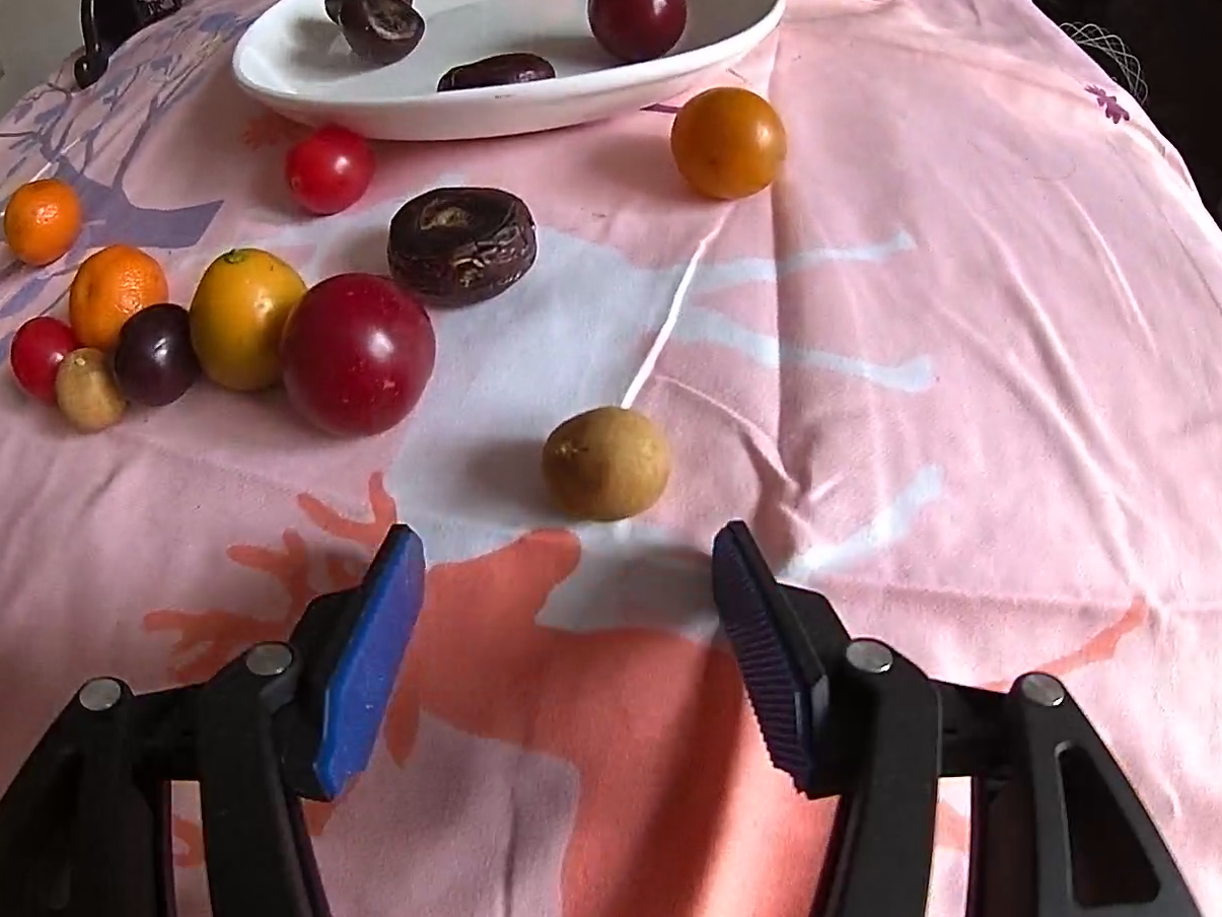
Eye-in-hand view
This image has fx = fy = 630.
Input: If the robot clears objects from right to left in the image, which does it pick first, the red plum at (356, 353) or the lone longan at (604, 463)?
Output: The lone longan
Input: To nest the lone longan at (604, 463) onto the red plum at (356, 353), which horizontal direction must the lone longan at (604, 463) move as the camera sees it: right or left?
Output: Left
